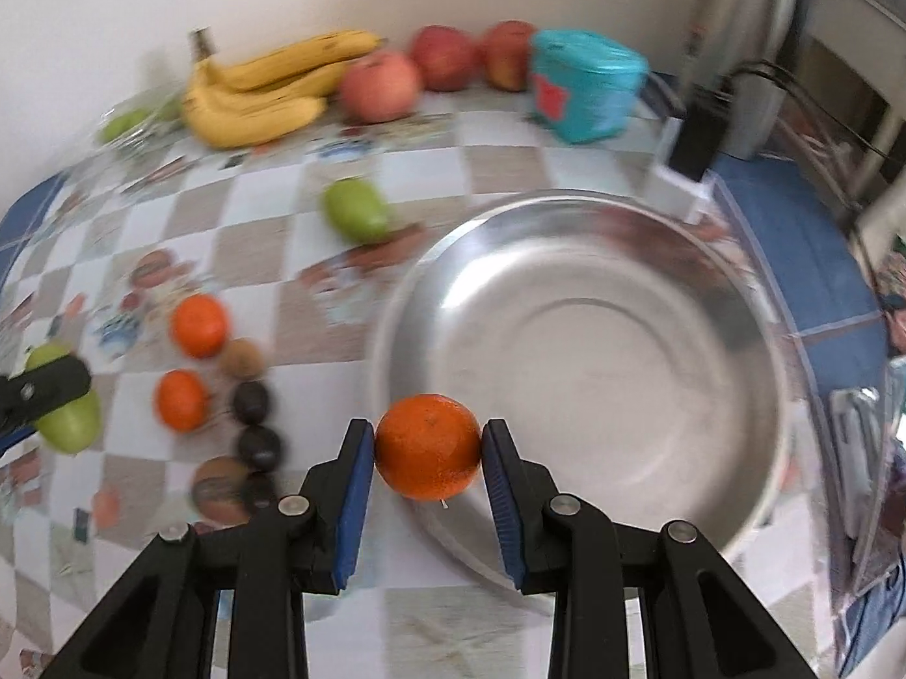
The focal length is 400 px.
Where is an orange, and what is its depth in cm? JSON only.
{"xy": [429, 446], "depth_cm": 11.6}
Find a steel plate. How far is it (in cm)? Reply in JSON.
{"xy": [751, 389], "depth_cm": 17.5}
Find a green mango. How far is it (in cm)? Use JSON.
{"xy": [356, 211], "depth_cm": 24.3}
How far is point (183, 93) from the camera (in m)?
0.366
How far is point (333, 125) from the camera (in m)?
0.348
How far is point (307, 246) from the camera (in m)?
0.271
